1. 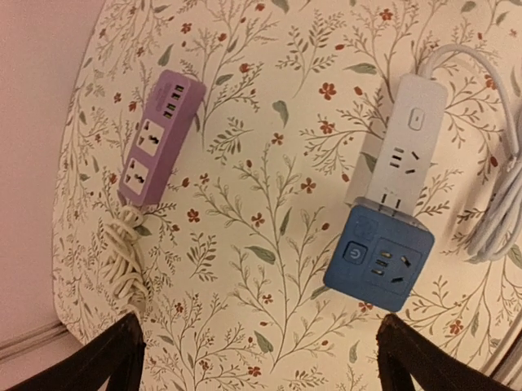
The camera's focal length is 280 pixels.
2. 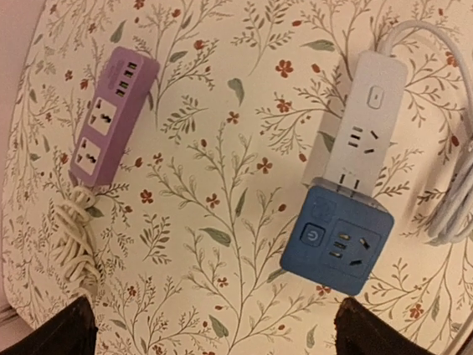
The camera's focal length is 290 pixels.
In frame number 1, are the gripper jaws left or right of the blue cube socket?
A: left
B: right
A
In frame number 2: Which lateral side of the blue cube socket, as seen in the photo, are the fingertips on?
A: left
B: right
A
